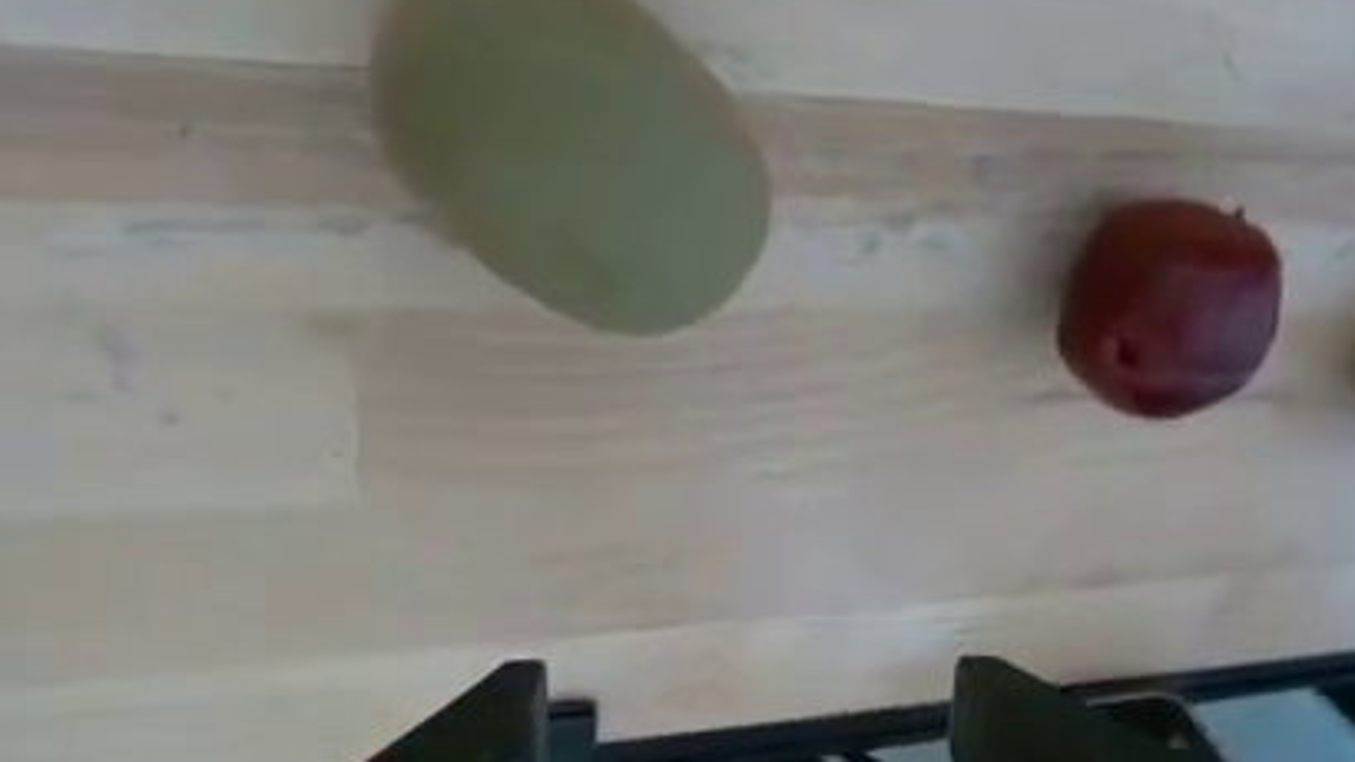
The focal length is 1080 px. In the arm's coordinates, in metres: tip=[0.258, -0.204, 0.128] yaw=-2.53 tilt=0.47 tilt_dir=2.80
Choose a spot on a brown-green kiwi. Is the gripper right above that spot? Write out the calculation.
Brown-green kiwi: at (564, 137)
Going straight down, the gripper lands at: (552, 282)
Gap right in the image ≈ 0.004 m
Gap up in the image ≈ 0.023 m
Image right, in the arm's axes = (cos(yaw), sin(yaw)) = (cos(-2.53), sin(-2.53)) = (-0.819, -0.574)
Image up, in the arm's axes = (-sin(yaw), cos(yaw)) = (0.574, -0.819)
Move = gap right * image right + gap up * image up = 0.004 * (-0.819, -0.574) + 0.023 * (0.574, -0.819) = (0.010, -0.021) m
Target = tip + move = (0.258, -0.204) + (0.010, -0.021) = (0.268, -0.225) m
Distance to move = sqrt(0.010^2 + (-0.021)^2) = 0.023 m
Lined up (within 0.02 m)? 0.023 >= 0.02, so no
